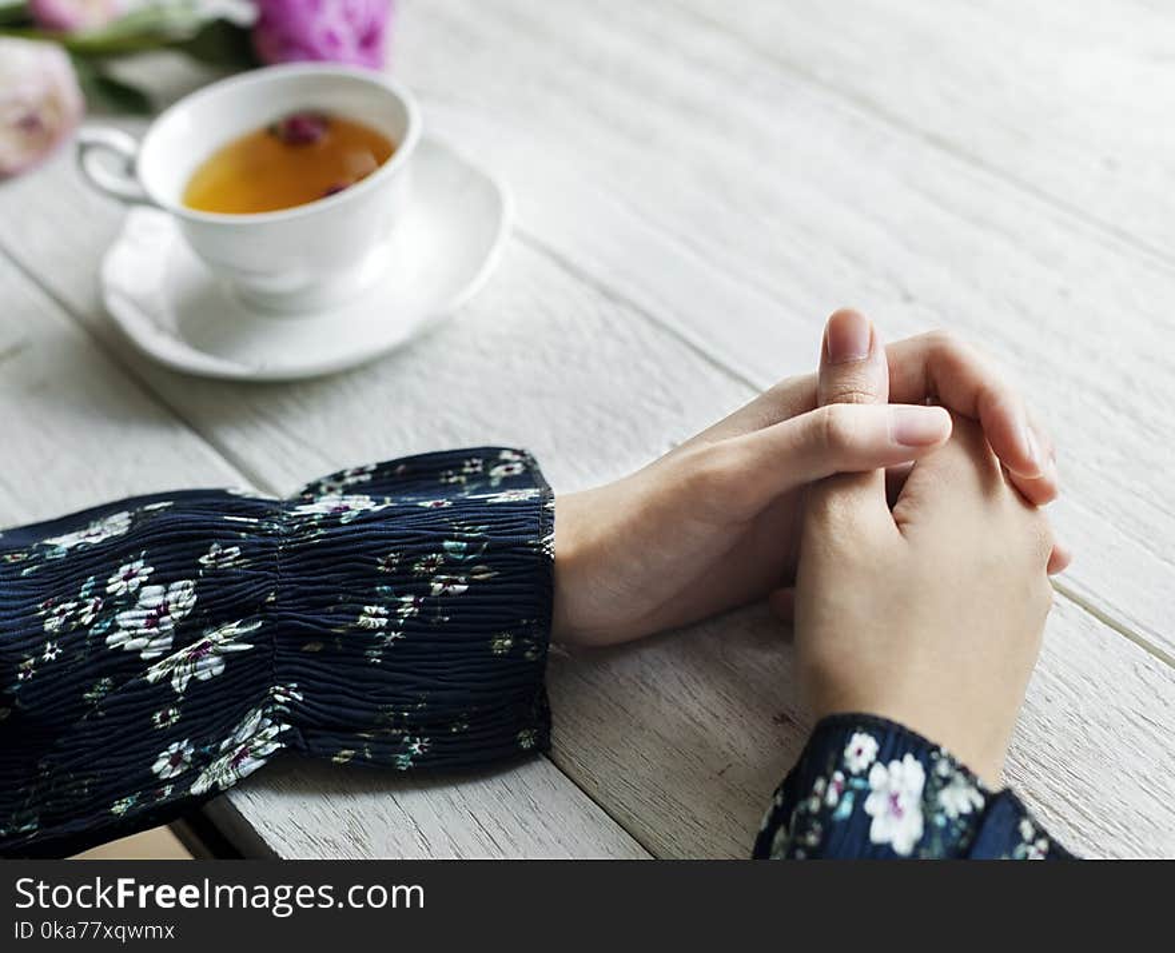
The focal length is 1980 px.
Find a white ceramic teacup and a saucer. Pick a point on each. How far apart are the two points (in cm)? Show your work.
White ceramic teacup: pixel (278, 238), depth ≈ 67.6 cm
Saucer: pixel (326, 335), depth ≈ 71.0 cm
Difference in the image plane ≈ 3.3 cm
Depth difference = 71.0 - 67.6 = 3.4 cm
Total distance = √(difference in the image plane² + depth difference²) = √(3.3² + 3.4²) = 4.7 cm
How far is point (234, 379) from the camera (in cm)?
70.8
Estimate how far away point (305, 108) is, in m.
0.746
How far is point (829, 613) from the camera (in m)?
0.535
